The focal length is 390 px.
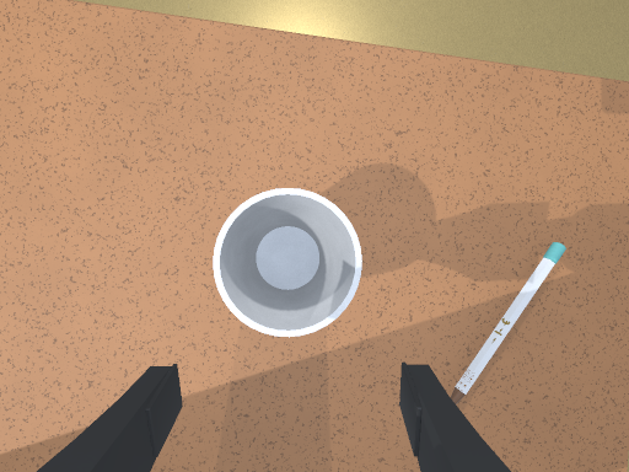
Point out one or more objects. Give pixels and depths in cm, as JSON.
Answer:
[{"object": "cup", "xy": [288, 262], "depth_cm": 25.5}, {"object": "pencil", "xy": [507, 321], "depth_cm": 25.9}]

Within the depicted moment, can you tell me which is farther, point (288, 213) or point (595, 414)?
point (595, 414)

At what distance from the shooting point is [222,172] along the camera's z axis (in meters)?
0.257

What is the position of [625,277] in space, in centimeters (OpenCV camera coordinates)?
(22.2, 2.9, 27.5)

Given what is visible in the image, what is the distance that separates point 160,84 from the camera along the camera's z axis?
0.841ft

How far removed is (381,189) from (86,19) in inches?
8.88

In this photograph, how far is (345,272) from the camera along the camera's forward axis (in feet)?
0.634

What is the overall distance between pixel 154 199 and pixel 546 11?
3.822 feet

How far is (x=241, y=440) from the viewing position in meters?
0.253

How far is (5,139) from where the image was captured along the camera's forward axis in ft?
0.814

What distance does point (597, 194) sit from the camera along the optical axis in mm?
276

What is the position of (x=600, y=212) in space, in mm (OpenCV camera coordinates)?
(204, -17, 276)

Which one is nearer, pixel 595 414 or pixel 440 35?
pixel 595 414

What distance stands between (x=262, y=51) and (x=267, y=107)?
1.53 inches

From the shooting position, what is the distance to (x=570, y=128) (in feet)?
0.906

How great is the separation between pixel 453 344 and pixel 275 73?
222mm

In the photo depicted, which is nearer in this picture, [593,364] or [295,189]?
[295,189]

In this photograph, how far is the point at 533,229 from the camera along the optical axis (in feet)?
0.891
